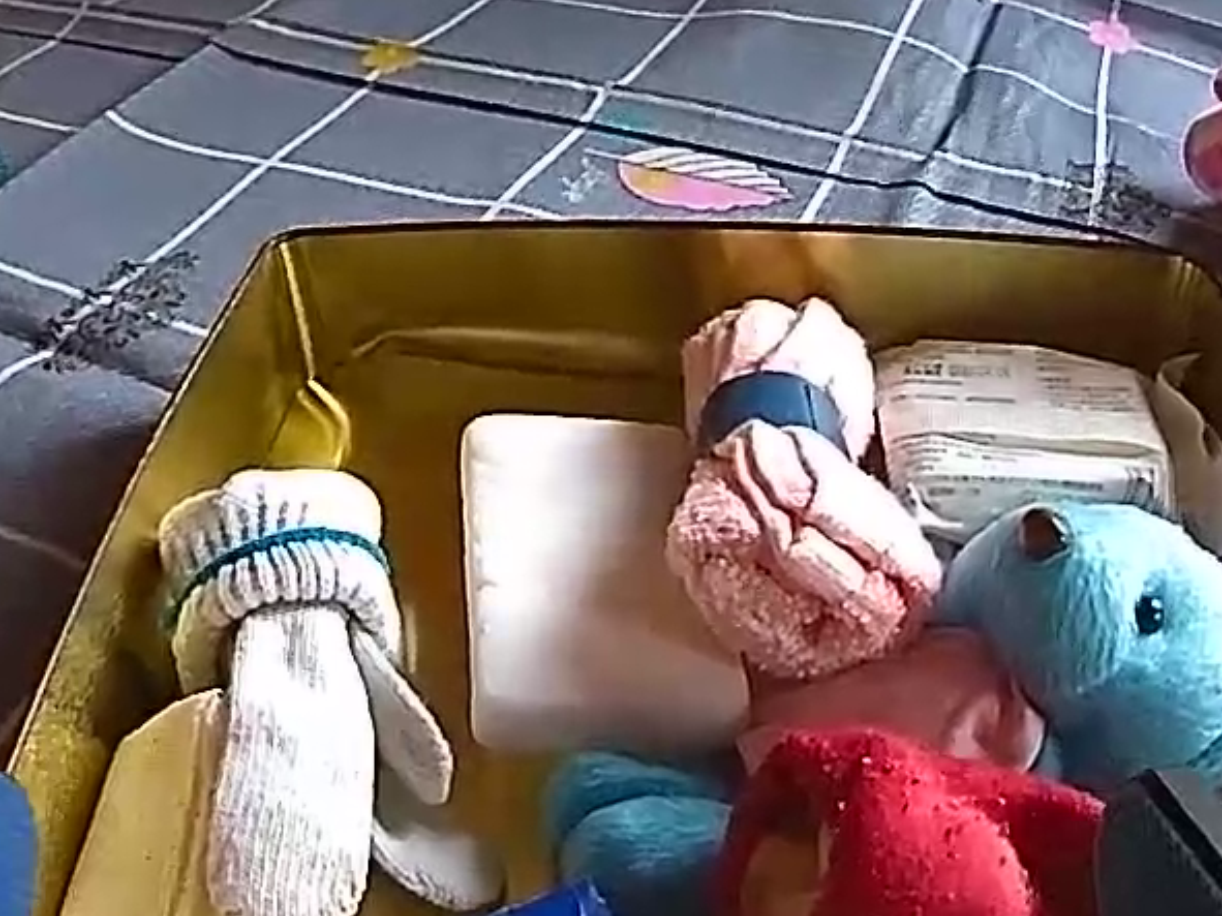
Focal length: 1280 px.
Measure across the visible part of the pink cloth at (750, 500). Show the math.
Real span ≈ 4.3 cm
Edges: (668, 529), (861, 463)
Span in pixels = √((861 - 668)² + (529 - 463)²) = 204 px
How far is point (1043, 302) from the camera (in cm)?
35.0
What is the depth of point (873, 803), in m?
0.195
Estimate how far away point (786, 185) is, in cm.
47.8
